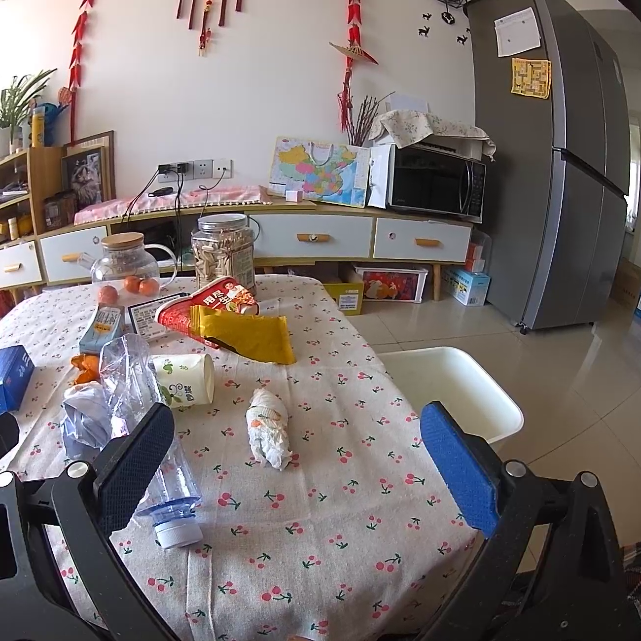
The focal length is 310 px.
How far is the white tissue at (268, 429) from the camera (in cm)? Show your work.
Actual size ≈ 3.2 cm
Endpoints: (248, 432), (286, 427)
Apparent size = √((286 - 248)² + (432 - 427)²) = 38 px
Distance from the camera = focal length · actual size / apparent size = 310 · 3.2 / 38 = 26.1 cm
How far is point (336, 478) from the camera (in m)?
0.23
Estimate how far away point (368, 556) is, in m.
0.16
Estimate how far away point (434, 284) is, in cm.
131.2
